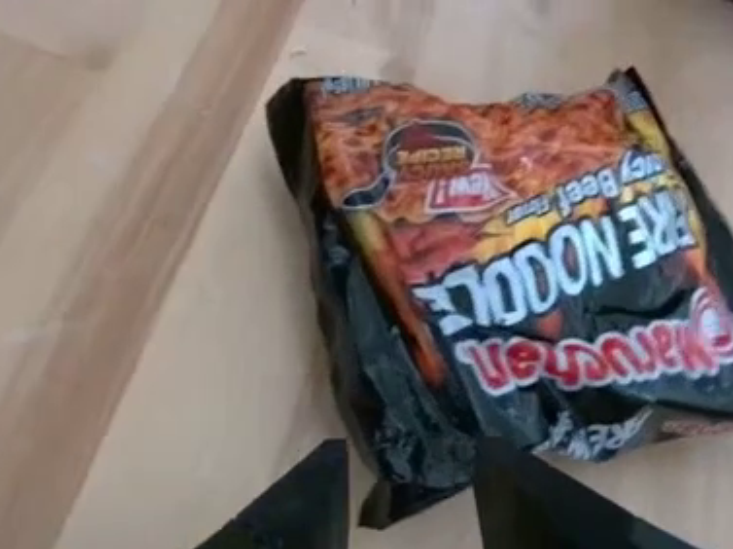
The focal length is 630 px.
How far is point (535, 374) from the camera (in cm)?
15.0
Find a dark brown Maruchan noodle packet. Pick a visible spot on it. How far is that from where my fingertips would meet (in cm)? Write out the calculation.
Where the fingertips would meet: at (410, 461), depth ≈ 10.9 cm
Dark brown Maruchan noodle packet: at (551, 314), depth ≈ 15.7 cm
Forward = object depth - fingertip depth = 15.7 - 10.9 = 4.8 cm
Right of the fingertips ≈ 4.0 cm
Down from the fingertips ≈ -2.8 cm
Straight-line distance = sqrt(forward^2 + right^2 + down^2) = sqrt(4.8^2 + 4.0^2 + (-2.8)^2) = 6.8 cm
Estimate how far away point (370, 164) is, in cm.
16.3
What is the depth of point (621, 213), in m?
0.176
